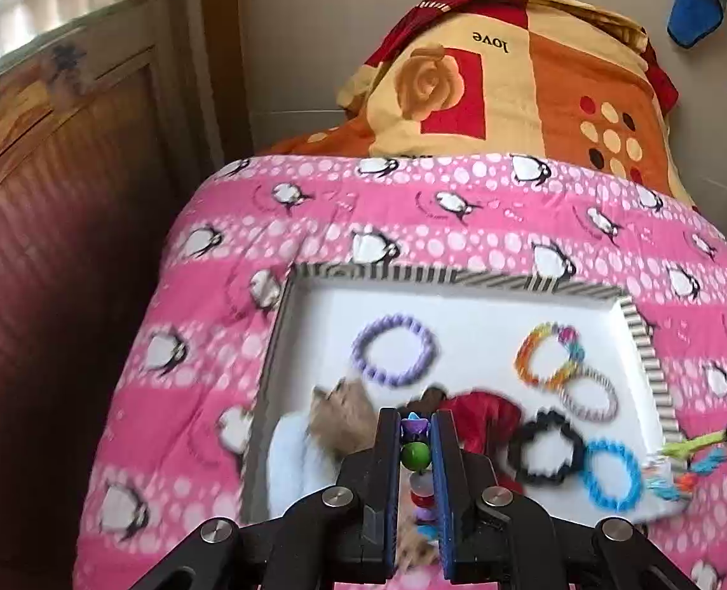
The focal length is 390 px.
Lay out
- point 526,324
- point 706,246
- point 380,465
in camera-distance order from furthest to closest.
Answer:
point 706,246
point 526,324
point 380,465

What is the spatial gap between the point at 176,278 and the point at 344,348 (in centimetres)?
19.0

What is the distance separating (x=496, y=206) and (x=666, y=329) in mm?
242

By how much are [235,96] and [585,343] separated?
2.316 feet

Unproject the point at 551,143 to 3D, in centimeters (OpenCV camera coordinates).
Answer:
(24.9, -21.4, 46.5)

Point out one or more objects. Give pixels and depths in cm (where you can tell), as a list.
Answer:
- beaded bracelet (416, 456)
- striped tray (642, 339): 29.2 cm

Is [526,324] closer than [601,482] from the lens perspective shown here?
No

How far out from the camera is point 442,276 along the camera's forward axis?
0.34m

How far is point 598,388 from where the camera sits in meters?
0.29

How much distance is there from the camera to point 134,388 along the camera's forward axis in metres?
0.29

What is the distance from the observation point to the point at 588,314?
0.35 metres

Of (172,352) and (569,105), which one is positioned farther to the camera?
(569,105)

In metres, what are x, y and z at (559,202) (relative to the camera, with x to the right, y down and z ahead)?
(0.236, -0.119, 0.429)

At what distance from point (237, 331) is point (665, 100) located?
810mm

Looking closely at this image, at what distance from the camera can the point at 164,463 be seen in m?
0.25

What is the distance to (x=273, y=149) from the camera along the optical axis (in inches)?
22.37

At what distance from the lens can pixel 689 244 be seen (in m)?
0.40

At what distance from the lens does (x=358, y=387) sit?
247mm
